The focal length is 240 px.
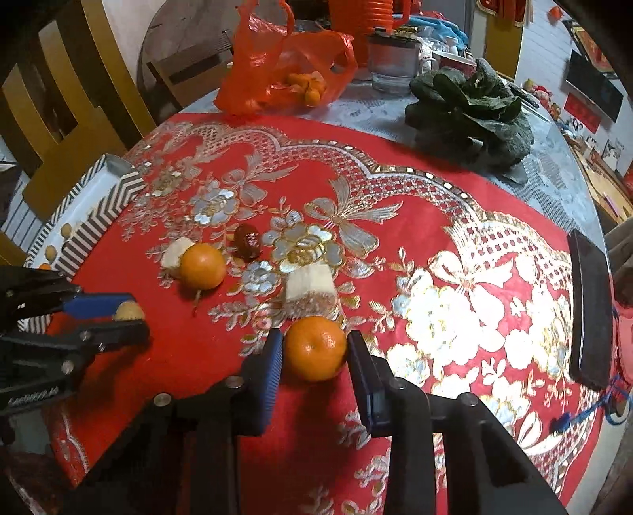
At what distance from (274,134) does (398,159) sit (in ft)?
0.500

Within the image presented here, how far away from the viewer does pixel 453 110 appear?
193 mm

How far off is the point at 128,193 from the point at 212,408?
30.7 cm

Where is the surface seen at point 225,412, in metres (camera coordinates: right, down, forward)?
(-0.027, 0.043, 0.063)

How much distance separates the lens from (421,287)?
0.493ft

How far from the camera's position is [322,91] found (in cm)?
27.6

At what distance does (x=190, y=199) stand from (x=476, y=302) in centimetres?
27.2

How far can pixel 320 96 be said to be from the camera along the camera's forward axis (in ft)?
0.913

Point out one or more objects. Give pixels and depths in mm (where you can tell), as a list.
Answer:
- glass jar (392, 63)
- black phone (590, 309)
- small mandarin (315, 348): 109 mm

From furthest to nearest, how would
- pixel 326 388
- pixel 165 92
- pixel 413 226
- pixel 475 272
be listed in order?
pixel 165 92 → pixel 413 226 → pixel 475 272 → pixel 326 388

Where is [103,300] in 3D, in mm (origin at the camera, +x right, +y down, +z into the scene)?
(-146, 19, 123)

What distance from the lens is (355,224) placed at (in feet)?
0.593

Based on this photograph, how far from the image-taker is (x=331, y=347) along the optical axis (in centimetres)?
11.0

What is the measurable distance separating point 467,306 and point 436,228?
0.218ft

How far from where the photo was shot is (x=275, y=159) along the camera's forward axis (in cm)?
23.5

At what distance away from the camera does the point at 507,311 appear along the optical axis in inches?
5.18

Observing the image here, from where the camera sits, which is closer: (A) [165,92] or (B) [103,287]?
(B) [103,287]

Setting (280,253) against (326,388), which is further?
(280,253)
